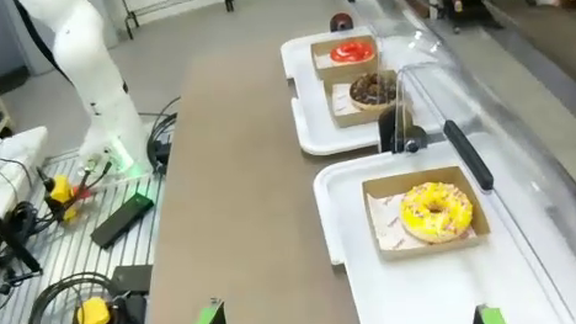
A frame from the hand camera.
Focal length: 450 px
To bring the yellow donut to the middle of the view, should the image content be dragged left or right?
left
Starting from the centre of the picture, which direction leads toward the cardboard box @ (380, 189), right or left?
right
